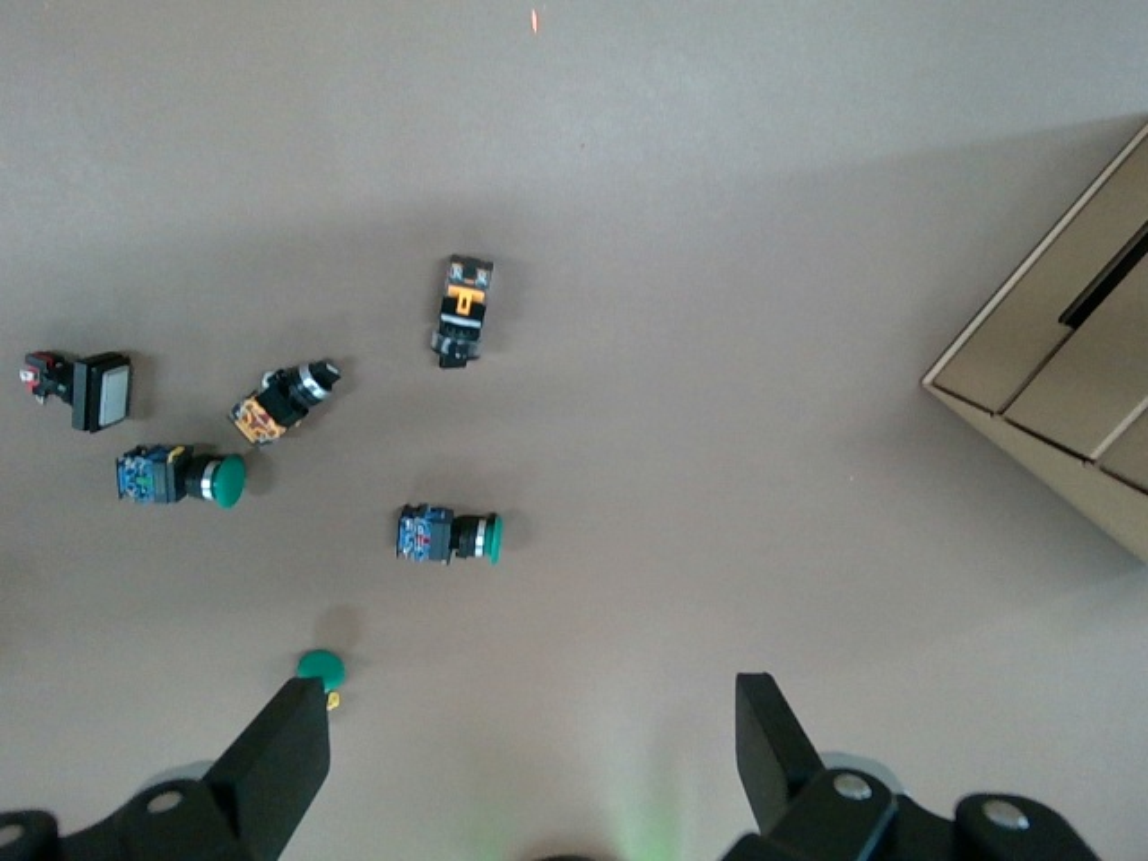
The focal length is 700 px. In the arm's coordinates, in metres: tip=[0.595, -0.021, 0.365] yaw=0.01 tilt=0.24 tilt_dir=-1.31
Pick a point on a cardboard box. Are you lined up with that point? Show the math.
Cardboard box: pixel (1061, 359)
Spot straight below the gripper: (527, 345)
Error right in the picture ≈ 0.342 m
Error up in the picture ≈ 0.002 m
Picture right, in the arm's axes = (cos(yaw), sin(yaw)) = (cos(0.01), sin(0.01)) = (1.000, 0.010)
Picture up, in the arm's axes = (-sin(yaw), cos(yaw)) = (-0.010, 1.000)
Move = error right × picture right + error up × picture up = 0.342 × (1.000, 0.010) + 0.002 × (-0.010, 1.000) = (0.342, 0.005) m
Goal = tip + move = (0.595, -0.021) + (0.342, 0.005) = (0.937, -0.016) m
Distance to move = √(0.342² + 0.005²) = 0.342 m
Lined up (within 0.02 m)? 0.342 ≥ 0.02, so no
